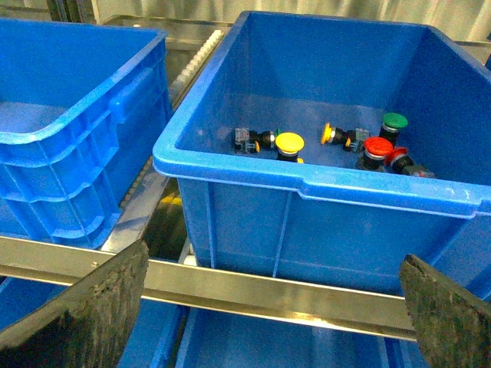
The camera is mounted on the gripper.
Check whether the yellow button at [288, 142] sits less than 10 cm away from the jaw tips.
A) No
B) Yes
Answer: A
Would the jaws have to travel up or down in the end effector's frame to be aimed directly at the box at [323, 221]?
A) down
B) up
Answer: A
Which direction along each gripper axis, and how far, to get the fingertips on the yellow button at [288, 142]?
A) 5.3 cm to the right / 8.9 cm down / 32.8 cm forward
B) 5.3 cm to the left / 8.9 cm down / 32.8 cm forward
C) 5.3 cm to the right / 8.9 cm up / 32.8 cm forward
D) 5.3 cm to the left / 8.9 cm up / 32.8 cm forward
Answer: A
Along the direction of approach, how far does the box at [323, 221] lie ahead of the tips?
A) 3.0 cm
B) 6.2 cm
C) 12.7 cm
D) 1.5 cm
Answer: C
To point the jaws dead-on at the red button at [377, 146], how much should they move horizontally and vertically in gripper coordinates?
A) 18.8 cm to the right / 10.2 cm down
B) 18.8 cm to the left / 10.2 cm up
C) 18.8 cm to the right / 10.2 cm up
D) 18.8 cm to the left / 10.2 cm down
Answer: A
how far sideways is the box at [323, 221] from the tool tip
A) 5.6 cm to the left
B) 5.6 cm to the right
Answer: B
